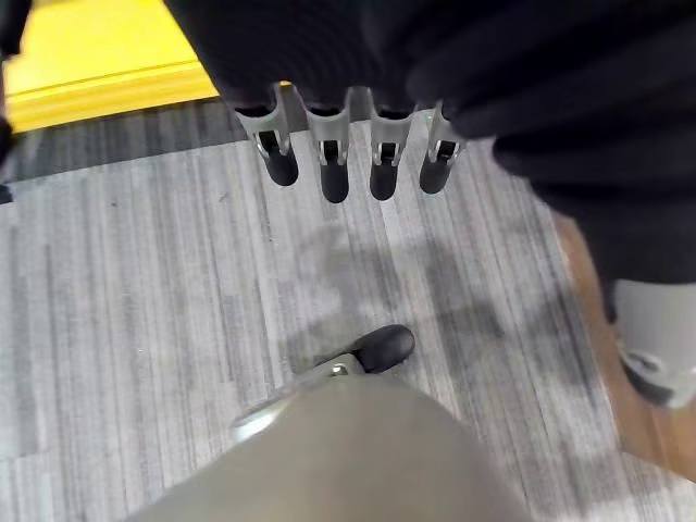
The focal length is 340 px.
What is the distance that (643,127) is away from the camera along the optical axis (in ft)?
0.17

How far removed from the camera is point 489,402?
0.54m

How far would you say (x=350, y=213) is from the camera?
0.60 m

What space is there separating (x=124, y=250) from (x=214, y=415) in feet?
1.06

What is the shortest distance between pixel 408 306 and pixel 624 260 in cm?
50.3

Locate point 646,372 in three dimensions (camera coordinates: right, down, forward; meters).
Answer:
(0.086, 0.027, 0.101)

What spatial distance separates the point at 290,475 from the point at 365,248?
1.543 feet

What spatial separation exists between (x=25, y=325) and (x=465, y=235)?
2.476 ft

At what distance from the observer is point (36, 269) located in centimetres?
57.9

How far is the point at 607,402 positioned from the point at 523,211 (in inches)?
13.38

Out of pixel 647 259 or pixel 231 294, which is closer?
pixel 647 259

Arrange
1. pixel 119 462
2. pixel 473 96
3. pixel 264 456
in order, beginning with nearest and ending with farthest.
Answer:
pixel 473 96
pixel 264 456
pixel 119 462

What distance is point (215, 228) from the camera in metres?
0.60

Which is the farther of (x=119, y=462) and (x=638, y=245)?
(x=119, y=462)

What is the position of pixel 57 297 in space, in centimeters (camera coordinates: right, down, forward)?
(-50.3, 2.9, 57.2)

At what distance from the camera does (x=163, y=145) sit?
0.63m

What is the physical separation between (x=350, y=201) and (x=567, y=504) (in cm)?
59.0

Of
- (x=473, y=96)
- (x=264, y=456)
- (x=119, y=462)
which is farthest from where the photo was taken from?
(x=119, y=462)

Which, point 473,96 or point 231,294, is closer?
point 473,96

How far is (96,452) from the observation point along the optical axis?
0.53m

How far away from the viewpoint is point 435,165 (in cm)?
16.3

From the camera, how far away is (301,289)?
57.6cm

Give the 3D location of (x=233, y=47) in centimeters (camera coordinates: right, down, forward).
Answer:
(-2.5, -4.7, 6.9)
